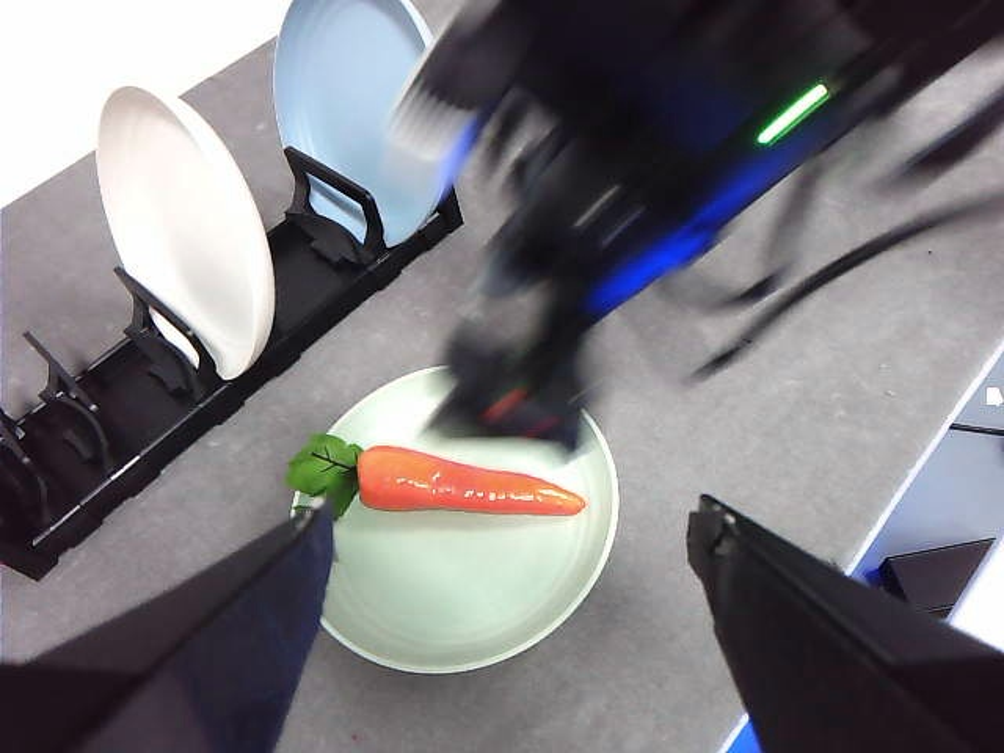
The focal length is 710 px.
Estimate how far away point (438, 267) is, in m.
0.574
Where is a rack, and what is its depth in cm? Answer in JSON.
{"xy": [110, 424], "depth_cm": 51.7}
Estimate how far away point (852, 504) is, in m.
0.420
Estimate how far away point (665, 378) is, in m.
0.487
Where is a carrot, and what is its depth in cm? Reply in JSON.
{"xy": [399, 479], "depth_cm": 43.3}
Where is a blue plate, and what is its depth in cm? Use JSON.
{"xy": [347, 54], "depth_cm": 53.7}
